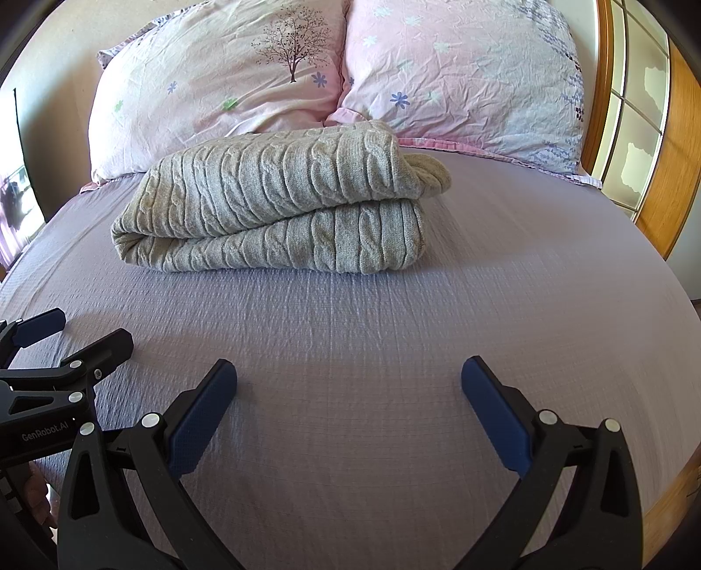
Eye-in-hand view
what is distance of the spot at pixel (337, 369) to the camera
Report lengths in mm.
Roughly 116 mm.

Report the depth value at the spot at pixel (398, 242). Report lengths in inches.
Roughly 6 in.

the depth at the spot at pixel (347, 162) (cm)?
Roughly 12 cm.

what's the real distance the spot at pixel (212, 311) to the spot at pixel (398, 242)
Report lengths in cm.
Roughly 11 cm.

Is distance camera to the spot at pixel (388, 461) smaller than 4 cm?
No.

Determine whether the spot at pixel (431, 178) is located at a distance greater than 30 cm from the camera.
No.

